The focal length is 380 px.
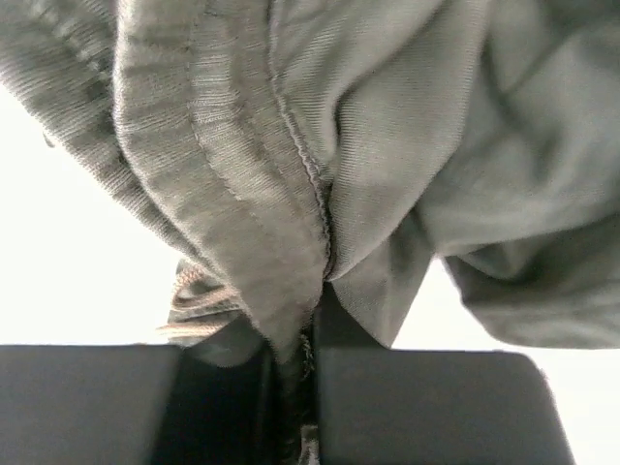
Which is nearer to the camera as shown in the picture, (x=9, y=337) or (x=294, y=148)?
(x=294, y=148)

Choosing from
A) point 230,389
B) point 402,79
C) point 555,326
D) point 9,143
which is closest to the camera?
point 230,389

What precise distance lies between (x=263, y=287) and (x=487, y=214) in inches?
3.11

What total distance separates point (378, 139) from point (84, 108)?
0.074 meters

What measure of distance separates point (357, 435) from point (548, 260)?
13.7 cm

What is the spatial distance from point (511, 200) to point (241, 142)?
0.086 metres

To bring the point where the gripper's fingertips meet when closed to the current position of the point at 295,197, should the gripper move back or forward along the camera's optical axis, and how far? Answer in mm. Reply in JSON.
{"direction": "back", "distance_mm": 43}

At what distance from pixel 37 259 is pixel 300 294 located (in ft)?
0.513

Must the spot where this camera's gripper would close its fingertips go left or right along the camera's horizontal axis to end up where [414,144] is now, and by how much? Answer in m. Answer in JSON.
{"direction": "right", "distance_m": 0.034}

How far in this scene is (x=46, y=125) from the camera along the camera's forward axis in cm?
8.1

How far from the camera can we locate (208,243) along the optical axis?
0.093 m

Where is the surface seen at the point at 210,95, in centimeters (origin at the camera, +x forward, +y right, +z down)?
(9.3, -2.7, -3.2)

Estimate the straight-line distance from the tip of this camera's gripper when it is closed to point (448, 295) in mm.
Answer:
106

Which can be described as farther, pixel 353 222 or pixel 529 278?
pixel 529 278

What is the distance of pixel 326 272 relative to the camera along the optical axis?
11.8 centimetres

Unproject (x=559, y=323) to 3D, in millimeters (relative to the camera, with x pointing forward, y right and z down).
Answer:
(136, 87, 35)

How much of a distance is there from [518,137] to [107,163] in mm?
116

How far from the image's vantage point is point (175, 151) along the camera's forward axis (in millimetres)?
90

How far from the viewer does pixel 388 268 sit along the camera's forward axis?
0.142m

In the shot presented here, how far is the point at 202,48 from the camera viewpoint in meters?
0.090

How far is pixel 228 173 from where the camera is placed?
0.316ft

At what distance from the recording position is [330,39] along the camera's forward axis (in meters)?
0.101

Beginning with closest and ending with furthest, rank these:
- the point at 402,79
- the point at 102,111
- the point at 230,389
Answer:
the point at 230,389
the point at 102,111
the point at 402,79

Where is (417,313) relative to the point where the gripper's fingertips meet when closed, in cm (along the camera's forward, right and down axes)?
(6.7, 6.2, 3.0)

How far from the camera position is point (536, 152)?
0.383 ft

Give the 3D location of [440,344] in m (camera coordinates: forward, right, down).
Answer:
(0.219, 0.070, 0.068)

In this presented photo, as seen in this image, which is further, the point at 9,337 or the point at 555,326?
the point at 9,337
